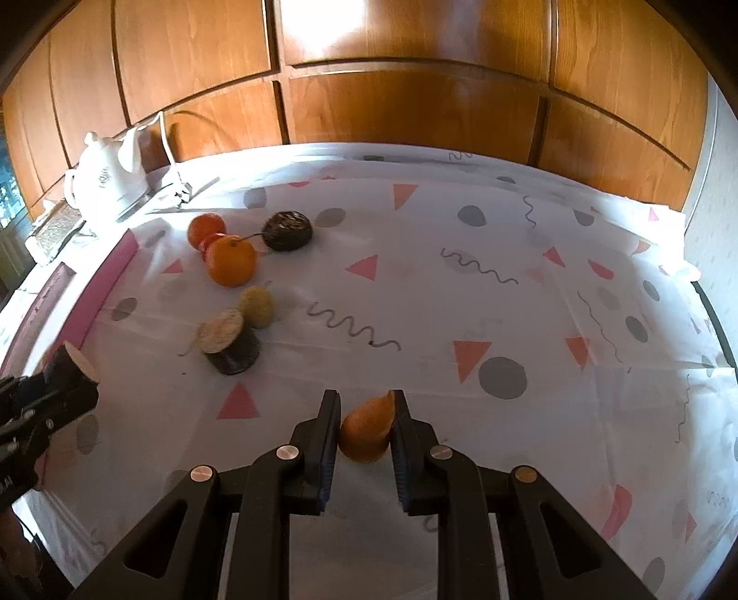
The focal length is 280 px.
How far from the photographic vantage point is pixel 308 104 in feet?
1.061

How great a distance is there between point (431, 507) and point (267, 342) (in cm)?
13.7

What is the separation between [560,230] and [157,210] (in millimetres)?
534

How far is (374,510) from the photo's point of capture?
0.350 ft

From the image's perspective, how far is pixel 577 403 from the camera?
130 millimetres

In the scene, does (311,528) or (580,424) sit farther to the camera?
(580,424)

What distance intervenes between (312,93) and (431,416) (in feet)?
1.409

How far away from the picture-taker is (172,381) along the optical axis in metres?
0.149

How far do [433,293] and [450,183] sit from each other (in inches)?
5.51

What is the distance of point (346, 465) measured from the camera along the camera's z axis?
4.78 inches

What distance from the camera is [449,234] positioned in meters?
0.237

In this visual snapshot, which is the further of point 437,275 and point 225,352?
point 437,275

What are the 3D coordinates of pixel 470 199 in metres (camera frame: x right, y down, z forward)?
(0.108, -0.123, 0.250)

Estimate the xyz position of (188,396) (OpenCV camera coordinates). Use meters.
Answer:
(-0.103, 0.044, 0.143)

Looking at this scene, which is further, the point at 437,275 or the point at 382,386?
the point at 437,275

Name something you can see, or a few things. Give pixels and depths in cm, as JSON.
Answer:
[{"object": "orange carrot", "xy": [368, 432], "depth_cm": 9.6}, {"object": "patterned tablecloth", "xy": [508, 286], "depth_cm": 19.6}]

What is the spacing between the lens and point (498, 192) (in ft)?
0.797

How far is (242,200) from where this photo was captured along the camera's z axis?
281mm
